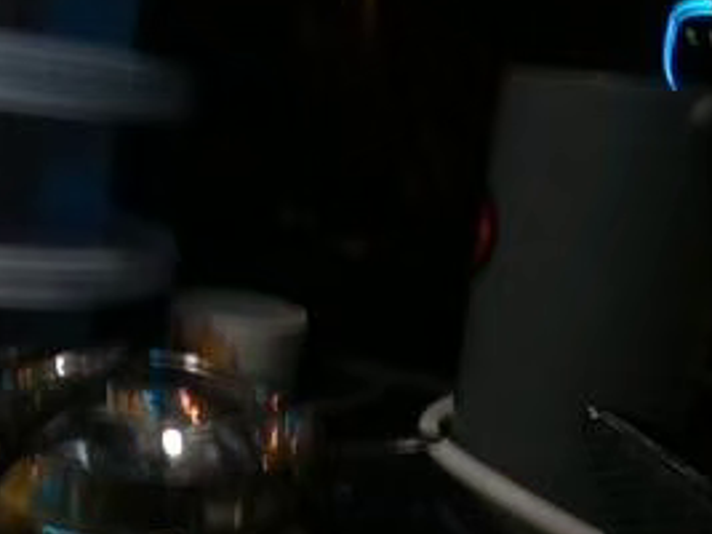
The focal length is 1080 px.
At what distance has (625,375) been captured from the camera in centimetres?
53.3

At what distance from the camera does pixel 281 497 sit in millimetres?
417

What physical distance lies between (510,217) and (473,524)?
15.6cm

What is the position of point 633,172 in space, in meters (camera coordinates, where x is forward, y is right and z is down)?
(0.519, 0.125, -0.044)

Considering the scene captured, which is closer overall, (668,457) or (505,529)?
(668,457)

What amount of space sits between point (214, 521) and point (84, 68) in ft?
0.827

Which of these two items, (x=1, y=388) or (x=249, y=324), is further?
(x=249, y=324)

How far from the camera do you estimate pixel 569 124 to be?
0.531 m

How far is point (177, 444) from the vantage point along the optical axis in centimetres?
46.2

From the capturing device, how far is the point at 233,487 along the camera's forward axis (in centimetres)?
40.5

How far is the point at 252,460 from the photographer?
42.5cm

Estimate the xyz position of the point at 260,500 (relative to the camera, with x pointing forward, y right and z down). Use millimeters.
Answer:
(411, -37, 89)

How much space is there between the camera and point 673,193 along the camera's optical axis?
0.518 meters

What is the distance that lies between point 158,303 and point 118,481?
0.244 meters

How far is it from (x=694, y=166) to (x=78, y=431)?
0.300m

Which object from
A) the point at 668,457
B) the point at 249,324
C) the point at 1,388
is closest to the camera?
the point at 668,457

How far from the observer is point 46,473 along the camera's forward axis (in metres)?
0.394
